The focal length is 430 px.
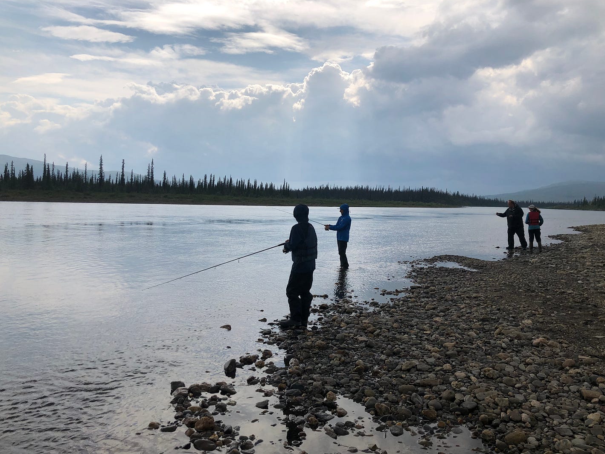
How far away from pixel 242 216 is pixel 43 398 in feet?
190

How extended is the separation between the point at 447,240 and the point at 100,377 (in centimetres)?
3158

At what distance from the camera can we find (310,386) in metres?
6.48

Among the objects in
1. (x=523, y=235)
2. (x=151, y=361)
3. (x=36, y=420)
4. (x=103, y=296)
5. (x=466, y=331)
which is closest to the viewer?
(x=36, y=420)

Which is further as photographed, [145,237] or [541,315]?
[145,237]

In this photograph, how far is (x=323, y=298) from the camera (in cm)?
1272

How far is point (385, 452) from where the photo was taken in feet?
16.1

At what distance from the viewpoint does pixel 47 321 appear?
32.1 feet

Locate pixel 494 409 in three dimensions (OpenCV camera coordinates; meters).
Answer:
(2.55, 2.43, 5.67)

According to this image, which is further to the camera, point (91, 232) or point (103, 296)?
point (91, 232)

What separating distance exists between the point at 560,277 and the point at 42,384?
16629mm

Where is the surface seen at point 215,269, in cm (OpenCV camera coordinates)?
(-359, 175, 1759)

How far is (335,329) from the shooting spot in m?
9.41

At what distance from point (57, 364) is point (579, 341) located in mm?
9705

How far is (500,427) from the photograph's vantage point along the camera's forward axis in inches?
209

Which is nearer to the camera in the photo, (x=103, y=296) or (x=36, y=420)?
(x=36, y=420)

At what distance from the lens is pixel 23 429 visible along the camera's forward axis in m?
5.27

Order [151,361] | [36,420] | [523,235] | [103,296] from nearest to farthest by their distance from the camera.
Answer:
[36,420] < [151,361] < [103,296] < [523,235]

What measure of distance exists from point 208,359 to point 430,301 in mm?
6984

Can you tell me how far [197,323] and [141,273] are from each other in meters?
7.21

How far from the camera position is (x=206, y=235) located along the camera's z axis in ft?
103

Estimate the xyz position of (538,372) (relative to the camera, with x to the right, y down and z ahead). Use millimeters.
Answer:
(3749, 2310, 6778)

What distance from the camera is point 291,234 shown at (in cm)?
985
